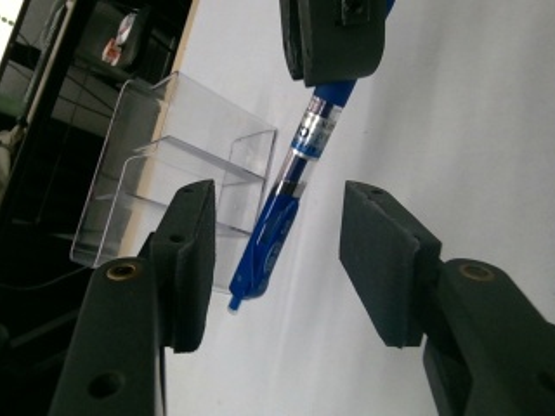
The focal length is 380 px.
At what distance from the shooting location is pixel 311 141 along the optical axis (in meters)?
0.14

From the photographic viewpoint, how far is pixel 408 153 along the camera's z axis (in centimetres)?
19.6

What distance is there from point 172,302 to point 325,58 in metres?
0.08

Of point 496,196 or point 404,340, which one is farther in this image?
point 496,196

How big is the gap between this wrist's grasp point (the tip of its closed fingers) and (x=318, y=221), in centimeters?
11.7

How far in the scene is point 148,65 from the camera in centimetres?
220.2

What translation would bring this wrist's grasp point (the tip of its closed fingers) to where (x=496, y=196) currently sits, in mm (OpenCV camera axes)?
(87, -7, 47)

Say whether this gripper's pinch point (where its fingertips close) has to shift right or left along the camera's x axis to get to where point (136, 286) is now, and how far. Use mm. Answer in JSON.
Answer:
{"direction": "left", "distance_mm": 29}

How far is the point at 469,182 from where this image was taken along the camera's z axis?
169mm

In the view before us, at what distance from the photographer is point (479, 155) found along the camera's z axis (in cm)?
16.9

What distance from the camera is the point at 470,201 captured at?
16.6 cm

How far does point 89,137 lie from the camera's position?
1.65 meters

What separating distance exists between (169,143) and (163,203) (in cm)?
3.6

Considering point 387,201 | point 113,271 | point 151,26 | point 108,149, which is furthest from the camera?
point 151,26

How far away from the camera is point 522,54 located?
0.555 ft

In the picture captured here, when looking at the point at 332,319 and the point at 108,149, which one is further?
the point at 108,149

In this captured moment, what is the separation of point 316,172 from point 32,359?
7.70 inches

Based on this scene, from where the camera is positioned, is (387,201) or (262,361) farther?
(262,361)

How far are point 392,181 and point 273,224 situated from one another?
0.08 meters

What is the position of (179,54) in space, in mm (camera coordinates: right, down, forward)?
(-150, -234, 564)

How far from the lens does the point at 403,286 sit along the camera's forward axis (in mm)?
80

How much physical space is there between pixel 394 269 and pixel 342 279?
0.12 metres

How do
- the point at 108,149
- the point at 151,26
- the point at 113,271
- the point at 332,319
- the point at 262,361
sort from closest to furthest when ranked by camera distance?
the point at 113,271 < the point at 332,319 < the point at 262,361 < the point at 108,149 < the point at 151,26

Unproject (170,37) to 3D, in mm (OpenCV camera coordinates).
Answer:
(-667, -1066, 2302)

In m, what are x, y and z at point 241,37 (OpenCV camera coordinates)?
(-0.036, -0.173, 0.379)

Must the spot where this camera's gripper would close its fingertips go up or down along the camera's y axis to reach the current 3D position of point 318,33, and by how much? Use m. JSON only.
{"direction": "up", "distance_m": 0.053}

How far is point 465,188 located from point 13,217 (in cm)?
106.7
